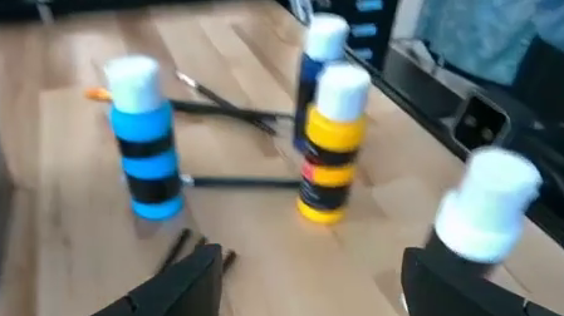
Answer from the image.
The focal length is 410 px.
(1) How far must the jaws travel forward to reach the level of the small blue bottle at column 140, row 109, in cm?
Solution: 11.8 cm
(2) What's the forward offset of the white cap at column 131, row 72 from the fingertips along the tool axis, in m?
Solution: 0.117 m
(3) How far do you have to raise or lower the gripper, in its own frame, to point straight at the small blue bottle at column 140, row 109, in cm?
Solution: up: 2.8 cm
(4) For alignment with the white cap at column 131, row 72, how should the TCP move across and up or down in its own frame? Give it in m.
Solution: left: 0.084 m, then up: 0.047 m
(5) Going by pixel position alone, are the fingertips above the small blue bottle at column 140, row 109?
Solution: no
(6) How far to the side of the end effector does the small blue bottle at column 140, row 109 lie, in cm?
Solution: left: 8.2 cm
